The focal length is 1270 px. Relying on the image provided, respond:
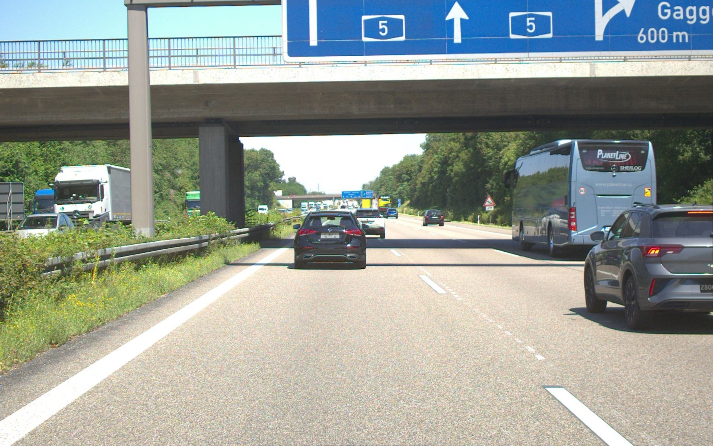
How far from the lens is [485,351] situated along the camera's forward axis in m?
13.5

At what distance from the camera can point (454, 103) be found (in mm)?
48485

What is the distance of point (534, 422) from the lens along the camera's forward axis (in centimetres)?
908

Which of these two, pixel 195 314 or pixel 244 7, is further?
pixel 244 7

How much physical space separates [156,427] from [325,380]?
2675 mm

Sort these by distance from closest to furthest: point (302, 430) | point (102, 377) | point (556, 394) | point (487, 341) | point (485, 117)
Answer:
point (302, 430) < point (556, 394) < point (102, 377) < point (487, 341) < point (485, 117)

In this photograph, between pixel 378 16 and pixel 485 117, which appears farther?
pixel 485 117

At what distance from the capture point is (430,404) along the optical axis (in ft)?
32.4

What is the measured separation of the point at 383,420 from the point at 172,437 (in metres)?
1.56

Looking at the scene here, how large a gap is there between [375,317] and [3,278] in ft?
16.8

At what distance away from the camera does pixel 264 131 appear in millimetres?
56520

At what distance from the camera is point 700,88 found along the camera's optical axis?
48.4 meters

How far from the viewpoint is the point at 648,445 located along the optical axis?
325 inches

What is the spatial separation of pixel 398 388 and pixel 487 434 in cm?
219

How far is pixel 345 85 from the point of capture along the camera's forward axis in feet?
155

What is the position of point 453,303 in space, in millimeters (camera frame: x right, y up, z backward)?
(1567, -1325, -20067)

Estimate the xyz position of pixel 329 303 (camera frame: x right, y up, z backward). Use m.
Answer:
(-0.38, -1.32, -19.92)

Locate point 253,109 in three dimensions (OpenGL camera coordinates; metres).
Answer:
(-3.83, 4.11, -48.46)

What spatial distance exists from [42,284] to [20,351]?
13.4 ft

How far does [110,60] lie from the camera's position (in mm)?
46100

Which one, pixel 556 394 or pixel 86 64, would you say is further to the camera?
pixel 86 64

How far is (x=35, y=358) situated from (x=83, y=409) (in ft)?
10.2

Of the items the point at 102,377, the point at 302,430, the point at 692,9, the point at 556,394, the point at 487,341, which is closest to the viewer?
the point at 302,430
